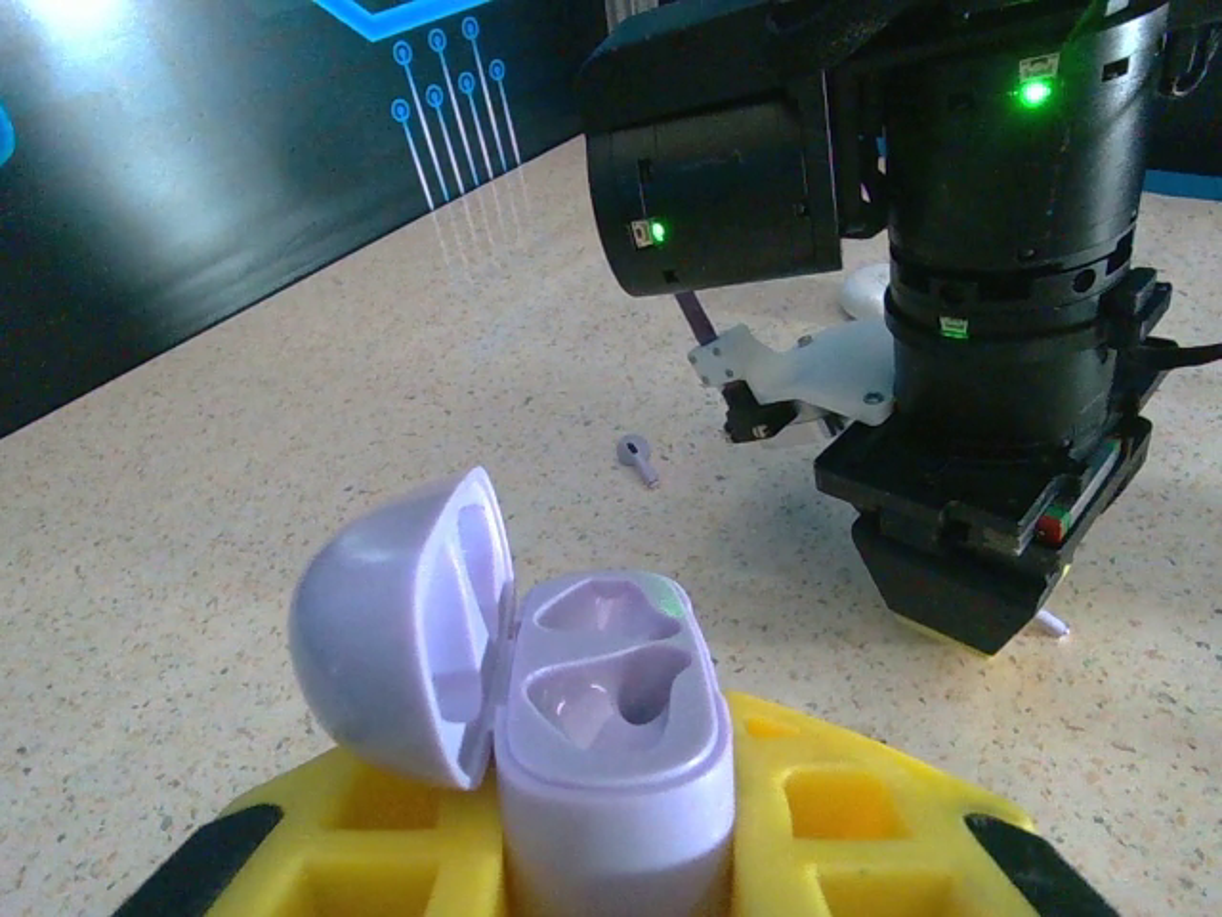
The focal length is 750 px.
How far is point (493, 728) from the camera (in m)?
0.066
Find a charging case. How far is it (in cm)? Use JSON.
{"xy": [579, 682], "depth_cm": 7.1}
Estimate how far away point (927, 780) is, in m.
0.064
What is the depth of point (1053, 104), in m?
0.148
